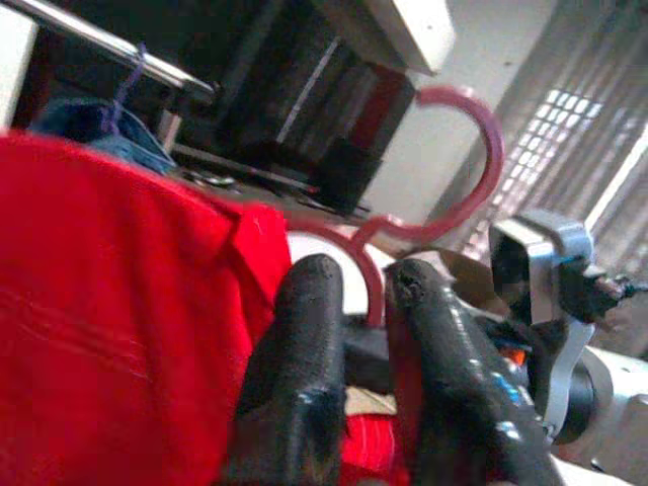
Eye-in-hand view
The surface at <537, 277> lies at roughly 7 inches from the camera.
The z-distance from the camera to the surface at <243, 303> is 6 inches.
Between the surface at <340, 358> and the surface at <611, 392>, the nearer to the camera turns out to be the surface at <340, 358>.
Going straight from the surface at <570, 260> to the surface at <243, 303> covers 5 inches.
